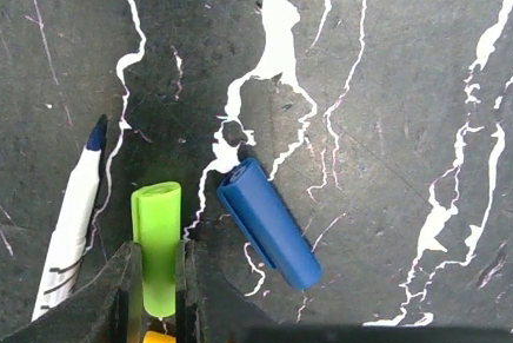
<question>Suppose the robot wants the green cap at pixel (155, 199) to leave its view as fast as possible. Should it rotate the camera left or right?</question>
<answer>right</answer>
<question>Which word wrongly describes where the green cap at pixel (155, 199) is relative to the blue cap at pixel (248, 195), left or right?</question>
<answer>right</answer>
